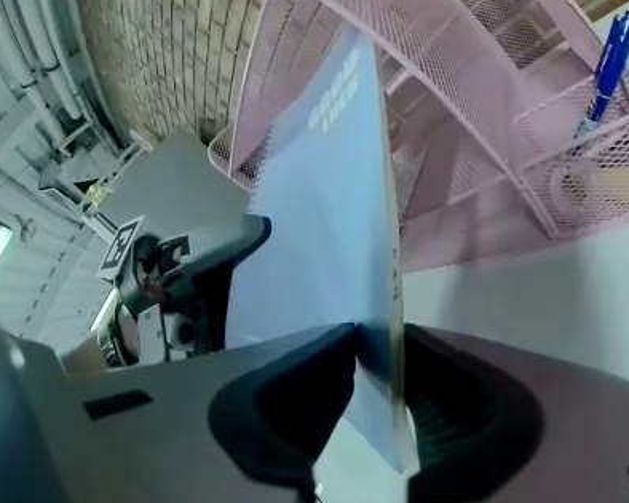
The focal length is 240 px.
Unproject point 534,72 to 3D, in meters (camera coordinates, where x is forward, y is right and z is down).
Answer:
(0.202, 0.326, -0.269)

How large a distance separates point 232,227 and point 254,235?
0.85 inches

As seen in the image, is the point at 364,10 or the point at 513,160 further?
the point at 513,160

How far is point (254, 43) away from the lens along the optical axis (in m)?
0.106

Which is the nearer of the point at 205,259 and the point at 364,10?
the point at 364,10

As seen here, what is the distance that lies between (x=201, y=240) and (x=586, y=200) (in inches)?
11.68

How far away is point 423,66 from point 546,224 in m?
0.130

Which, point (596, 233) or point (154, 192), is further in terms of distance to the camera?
point (154, 192)

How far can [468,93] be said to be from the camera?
0.318 ft

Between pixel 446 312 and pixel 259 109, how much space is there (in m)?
0.254

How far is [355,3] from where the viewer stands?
0.247 feet

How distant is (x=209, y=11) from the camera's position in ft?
1.530

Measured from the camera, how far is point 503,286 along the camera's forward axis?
163mm

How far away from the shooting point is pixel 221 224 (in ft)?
0.682

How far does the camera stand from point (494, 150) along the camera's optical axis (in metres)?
0.093

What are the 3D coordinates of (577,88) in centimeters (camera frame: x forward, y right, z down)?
(6.7, 15.4, -9.4)

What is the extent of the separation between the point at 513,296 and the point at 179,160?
1159 millimetres

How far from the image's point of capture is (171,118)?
3.611 ft

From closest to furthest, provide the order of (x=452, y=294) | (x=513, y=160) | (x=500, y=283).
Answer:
(x=513, y=160), (x=500, y=283), (x=452, y=294)

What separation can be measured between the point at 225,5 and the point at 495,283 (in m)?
0.812

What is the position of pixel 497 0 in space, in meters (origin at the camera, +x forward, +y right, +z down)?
(0.177, 0.266, -0.393)

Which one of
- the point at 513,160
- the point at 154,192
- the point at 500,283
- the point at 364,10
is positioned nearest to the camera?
the point at 364,10

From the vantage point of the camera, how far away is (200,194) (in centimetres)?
96.4
